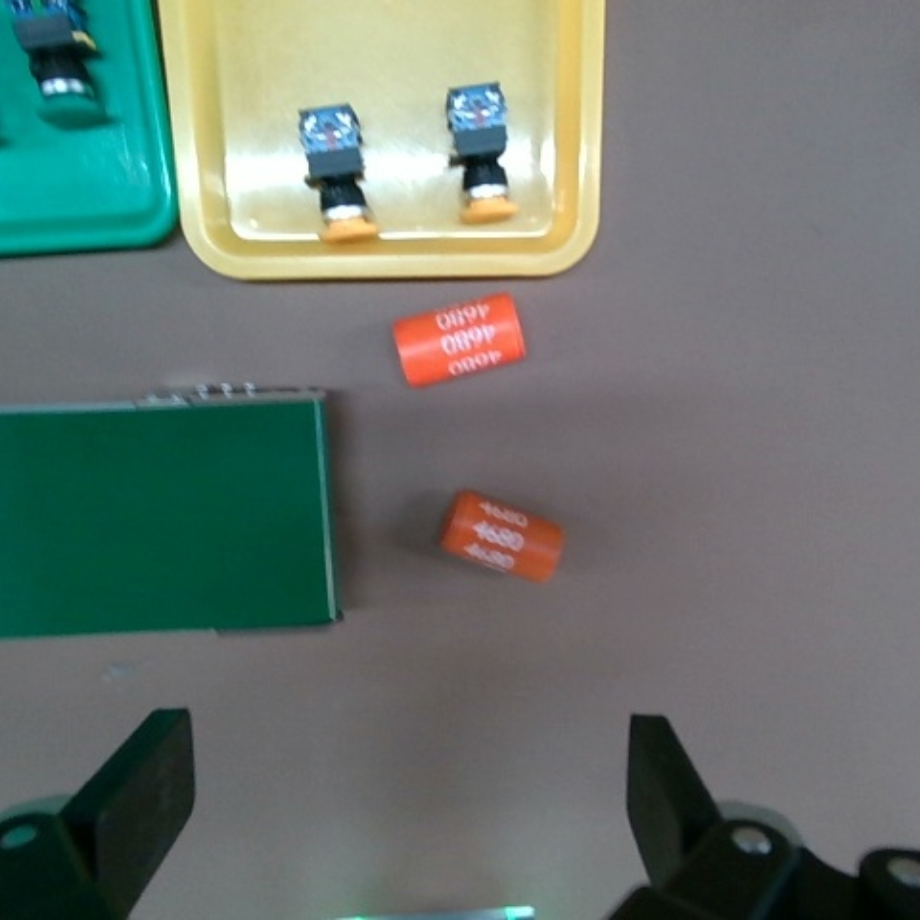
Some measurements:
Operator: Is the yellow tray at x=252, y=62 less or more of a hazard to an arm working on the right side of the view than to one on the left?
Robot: less
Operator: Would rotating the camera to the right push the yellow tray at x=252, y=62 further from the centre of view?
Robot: yes
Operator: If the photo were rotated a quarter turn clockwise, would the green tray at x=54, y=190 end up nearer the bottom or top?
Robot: top
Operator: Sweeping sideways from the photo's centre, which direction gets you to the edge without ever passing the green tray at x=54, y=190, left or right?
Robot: right
